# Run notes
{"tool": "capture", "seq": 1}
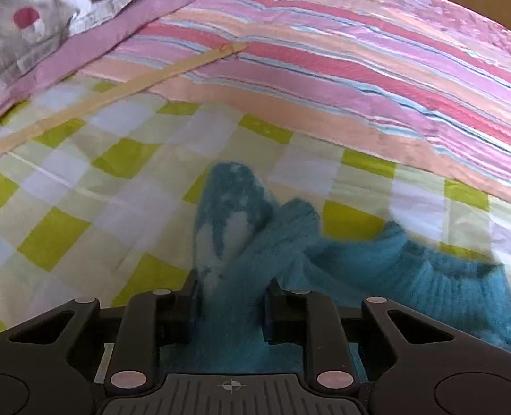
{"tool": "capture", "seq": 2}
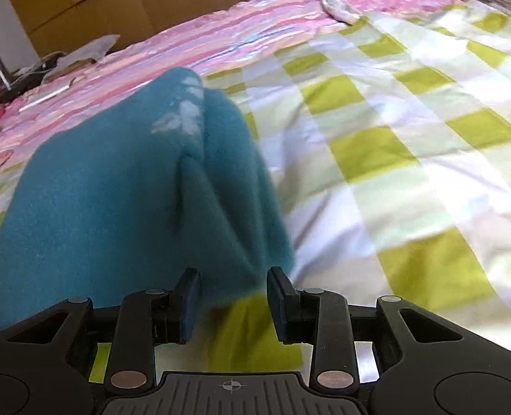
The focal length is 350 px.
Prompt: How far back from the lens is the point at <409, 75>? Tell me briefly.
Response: Somewhere near 34.5cm.

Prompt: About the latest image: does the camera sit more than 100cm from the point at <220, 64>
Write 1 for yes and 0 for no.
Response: 0

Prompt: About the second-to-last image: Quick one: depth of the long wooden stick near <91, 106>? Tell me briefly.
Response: It's roughly 38.8cm from the lens.

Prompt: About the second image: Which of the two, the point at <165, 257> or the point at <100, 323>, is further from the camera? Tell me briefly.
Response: The point at <165, 257>, I'd say.

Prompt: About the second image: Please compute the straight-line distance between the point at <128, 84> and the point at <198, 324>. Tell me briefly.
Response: 63.9cm or so.

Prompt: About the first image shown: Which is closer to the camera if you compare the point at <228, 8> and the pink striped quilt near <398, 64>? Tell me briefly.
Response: That's the pink striped quilt near <398, 64>.

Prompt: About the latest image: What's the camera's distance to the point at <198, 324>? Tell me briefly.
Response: Close to 20.2cm.

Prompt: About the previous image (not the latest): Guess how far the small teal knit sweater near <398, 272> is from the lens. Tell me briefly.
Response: Roughly 24.8cm.

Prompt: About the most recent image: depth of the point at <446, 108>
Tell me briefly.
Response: Approximately 28.2cm.

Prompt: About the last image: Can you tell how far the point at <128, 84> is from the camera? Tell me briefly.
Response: Around 69.1cm.

